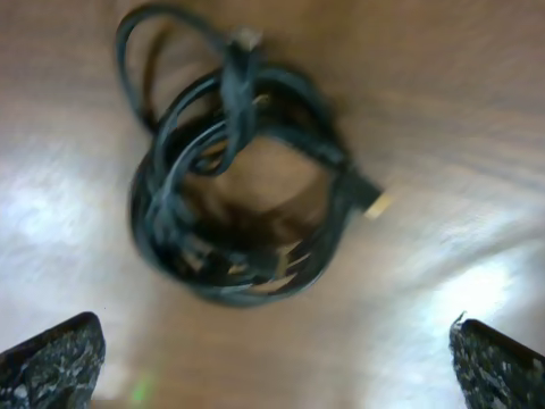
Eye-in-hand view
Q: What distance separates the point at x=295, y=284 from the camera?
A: 9.8 in
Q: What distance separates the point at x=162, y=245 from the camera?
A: 9.2 in
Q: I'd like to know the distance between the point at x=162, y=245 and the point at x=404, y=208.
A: 5.9 in
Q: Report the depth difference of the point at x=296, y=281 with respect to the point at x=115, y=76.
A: 1.5 in
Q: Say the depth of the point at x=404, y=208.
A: 8.7 in
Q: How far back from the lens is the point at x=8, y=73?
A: 8.5 in
